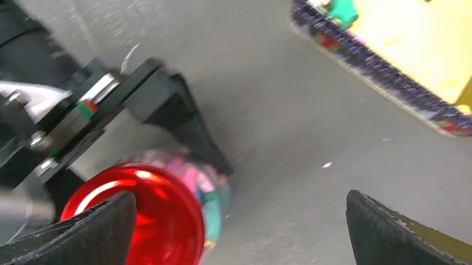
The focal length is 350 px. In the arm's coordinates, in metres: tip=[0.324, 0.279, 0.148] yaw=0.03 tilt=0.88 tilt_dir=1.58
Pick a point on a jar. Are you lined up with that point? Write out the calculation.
Jar: pixel (147, 234)
Spot straight below the gripper: (239, 177)
Offset right in the picture: about -0.042 m
Offset up in the picture: about -0.017 m
Picture right, in the arm's axes = (cos(yaw), sin(yaw)) = (cos(0.03), sin(0.03)) = (1.000, 0.030)
Picture up, in the arm's axes = (-sin(yaw), cos(yaw)) = (-0.030, 1.000)
Move = offset right * picture right + offset up * picture up = -0.042 * (1.000, 0.030) + (-0.017) * (-0.030, 1.000) = (-0.041, -0.018) m
Target = tip + move = (0.324, 0.279) + (-0.041, -0.018) = (0.283, 0.261) m
Distance to move = sqrt((-0.041)^2 + (-0.018)^2) = 0.045 m
Lined up (within 0.02 m)? 0.045 >= 0.02, so no
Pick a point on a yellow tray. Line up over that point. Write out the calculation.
Yellow tray: pixel (384, 68)
Spot straight below the gripper: (239, 177)
Offset right in the picture: about 0.095 m
Offset up in the picture: about 0.077 m
Picture right, in the arm's axes = (cos(yaw), sin(yaw)) = (cos(0.03), sin(0.03)) = (1.000, 0.030)
Picture up, in the arm's axes = (-sin(yaw), cos(yaw)) = (-0.030, 1.000)
Move = offset right * picture right + offset up * picture up = 0.095 * (1.000, 0.030) + 0.077 * (-0.030, 1.000) = (0.093, 0.080) m
Target = tip + move = (0.324, 0.279) + (0.093, 0.080) = (0.417, 0.359) m
Distance to move = sqrt(0.093^2 + 0.080^2) = 0.123 m
Lined up before moving (within 0.02 m)? 0.123 >= 0.02, so no
